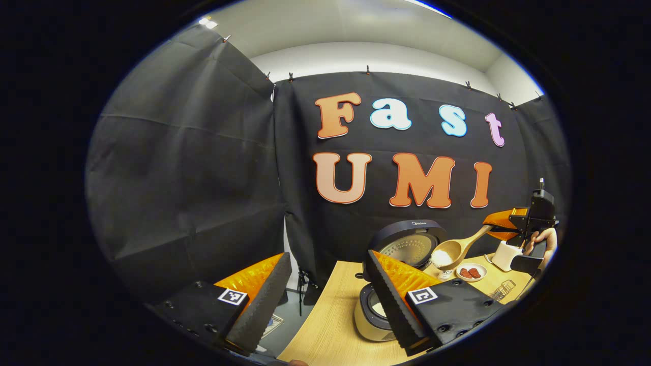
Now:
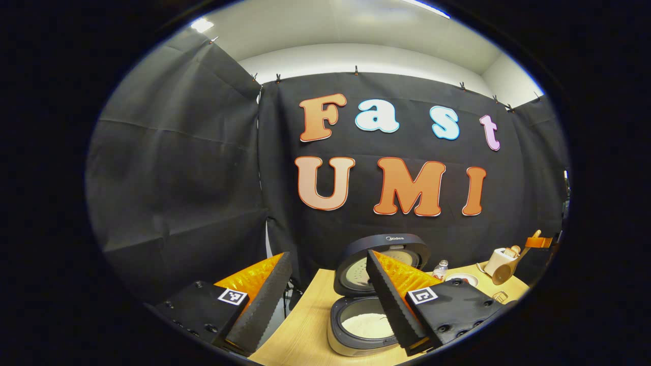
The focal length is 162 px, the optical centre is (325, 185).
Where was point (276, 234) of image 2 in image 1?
[294, 228]
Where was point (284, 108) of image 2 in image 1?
[298, 106]
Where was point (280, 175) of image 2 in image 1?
[298, 170]
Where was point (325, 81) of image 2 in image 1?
[338, 80]
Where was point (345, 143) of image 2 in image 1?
[361, 140]
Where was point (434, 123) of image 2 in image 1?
[443, 121]
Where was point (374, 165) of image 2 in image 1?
[389, 160]
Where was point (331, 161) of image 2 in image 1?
[349, 157]
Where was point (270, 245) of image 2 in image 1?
[288, 239]
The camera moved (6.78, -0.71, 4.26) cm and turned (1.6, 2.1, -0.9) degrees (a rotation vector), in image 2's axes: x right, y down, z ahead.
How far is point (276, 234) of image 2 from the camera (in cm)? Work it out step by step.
Match in image 1: (294, 228)
Lens distortion: too large to triangulate
Estimated depth ≈ 98.3 cm
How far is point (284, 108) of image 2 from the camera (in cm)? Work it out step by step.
Match in image 1: (298, 106)
Lens distortion: too large to triangulate
Estimated depth ≈ 91.3 cm
